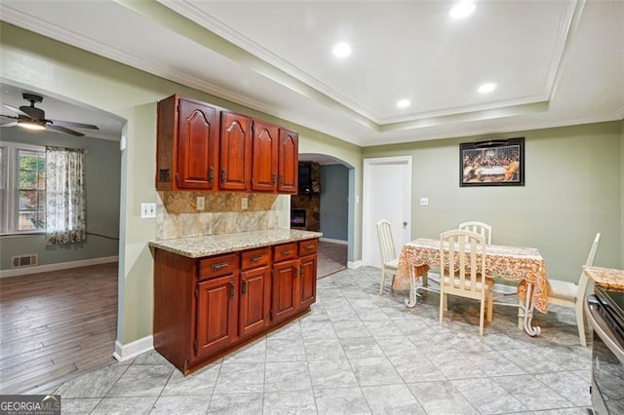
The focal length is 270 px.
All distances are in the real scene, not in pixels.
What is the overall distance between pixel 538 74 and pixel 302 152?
2797 millimetres

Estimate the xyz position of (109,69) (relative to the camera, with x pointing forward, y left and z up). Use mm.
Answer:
(2139, 1587, 1082)

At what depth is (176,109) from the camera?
2.21m

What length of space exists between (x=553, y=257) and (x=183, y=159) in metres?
4.87

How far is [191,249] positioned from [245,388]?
1055 mm

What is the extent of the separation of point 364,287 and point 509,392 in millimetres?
2338

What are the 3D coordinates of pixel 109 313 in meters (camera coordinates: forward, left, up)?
(3.17, 2.35, -1.23)

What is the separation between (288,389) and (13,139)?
5911mm

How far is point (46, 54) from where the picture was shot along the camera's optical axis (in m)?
1.85

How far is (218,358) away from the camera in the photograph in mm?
2260

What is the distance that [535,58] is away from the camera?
2490mm

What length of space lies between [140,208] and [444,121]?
13.3 ft

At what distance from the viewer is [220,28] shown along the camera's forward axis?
2113 mm

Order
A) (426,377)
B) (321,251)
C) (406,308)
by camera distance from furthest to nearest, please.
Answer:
(321,251)
(406,308)
(426,377)

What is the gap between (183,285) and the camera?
208 centimetres

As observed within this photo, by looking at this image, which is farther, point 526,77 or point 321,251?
point 321,251

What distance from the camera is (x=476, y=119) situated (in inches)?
150

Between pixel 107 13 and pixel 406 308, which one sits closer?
pixel 107 13

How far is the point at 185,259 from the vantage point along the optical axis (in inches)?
81.4

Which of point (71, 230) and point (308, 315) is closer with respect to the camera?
point (308, 315)

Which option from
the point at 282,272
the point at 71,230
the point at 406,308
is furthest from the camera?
the point at 71,230

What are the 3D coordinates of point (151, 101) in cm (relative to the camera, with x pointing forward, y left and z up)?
(239, 141, 93)

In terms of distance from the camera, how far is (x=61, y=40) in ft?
6.22
